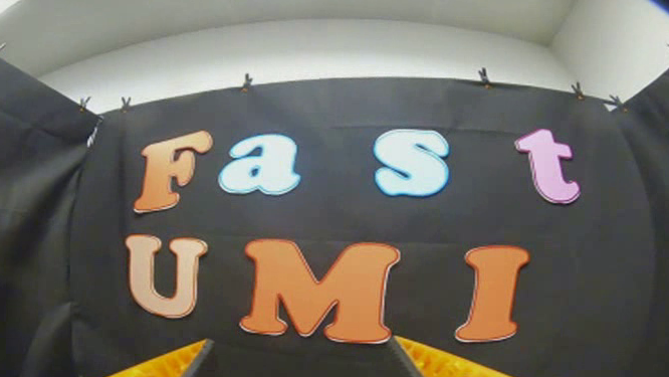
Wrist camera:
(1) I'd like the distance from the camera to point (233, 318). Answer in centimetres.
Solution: 75.0 cm
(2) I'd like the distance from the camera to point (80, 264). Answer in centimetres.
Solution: 87.7 cm
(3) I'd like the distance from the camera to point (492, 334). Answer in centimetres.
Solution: 67.4 cm
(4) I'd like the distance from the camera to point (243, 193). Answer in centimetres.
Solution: 89.2 cm
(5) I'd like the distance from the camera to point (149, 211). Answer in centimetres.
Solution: 91.7 cm
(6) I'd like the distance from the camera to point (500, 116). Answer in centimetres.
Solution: 92.2 cm
